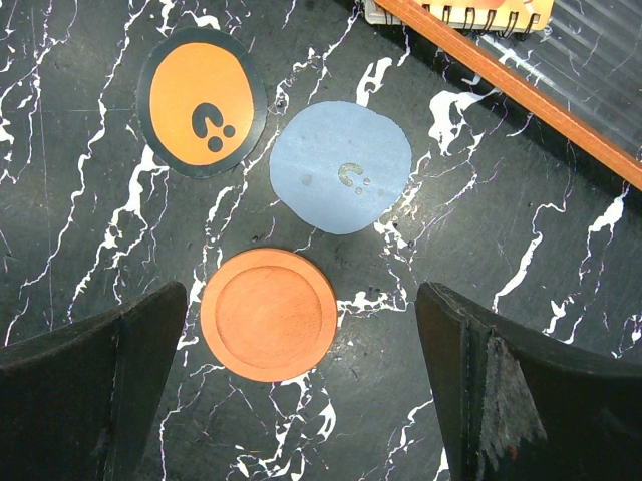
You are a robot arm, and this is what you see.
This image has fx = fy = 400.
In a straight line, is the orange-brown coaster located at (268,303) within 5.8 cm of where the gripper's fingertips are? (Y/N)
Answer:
N.
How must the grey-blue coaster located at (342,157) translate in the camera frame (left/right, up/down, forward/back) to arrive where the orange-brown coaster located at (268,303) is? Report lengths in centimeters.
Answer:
Left: 4.8 cm, down: 9.3 cm, forward: 0.7 cm.
